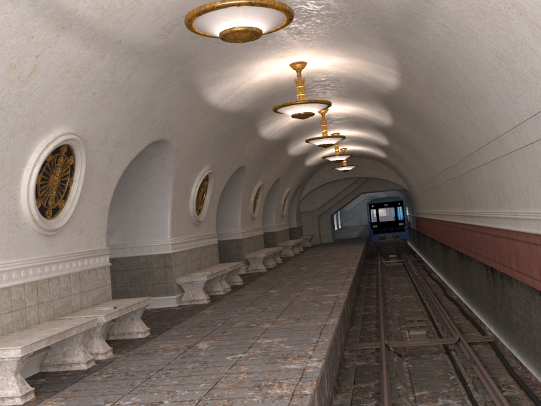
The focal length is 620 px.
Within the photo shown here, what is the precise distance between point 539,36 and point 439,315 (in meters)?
9.87

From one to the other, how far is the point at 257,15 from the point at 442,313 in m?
9.62

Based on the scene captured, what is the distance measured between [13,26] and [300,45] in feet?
16.1

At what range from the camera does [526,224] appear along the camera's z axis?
749cm

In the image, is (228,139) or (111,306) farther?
(228,139)

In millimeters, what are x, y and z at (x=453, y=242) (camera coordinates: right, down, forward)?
(4551, 976, 15406)

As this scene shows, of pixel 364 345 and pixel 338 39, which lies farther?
pixel 364 345

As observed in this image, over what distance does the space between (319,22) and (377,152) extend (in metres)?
16.9

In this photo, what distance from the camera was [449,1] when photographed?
5721 mm

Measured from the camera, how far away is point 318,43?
9.28 metres

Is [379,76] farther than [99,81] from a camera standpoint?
Yes

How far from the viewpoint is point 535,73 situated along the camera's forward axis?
5334 millimetres

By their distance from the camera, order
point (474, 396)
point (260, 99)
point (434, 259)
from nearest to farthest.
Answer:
point (474, 396) → point (260, 99) → point (434, 259)

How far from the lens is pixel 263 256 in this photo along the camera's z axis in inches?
686

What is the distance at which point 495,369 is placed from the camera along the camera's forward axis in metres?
8.93

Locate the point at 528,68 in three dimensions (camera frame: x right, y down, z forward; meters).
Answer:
(2.29, -1.20, 5.42)

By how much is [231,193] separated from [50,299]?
1021 centimetres

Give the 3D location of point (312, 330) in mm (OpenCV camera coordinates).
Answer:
(527, 1575, 7742)

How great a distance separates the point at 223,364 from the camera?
6.33 metres

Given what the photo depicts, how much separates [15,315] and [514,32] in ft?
18.2

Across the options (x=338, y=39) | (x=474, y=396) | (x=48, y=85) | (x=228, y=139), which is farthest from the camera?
(x=228, y=139)

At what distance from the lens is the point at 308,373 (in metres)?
5.66

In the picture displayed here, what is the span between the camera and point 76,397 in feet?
18.4
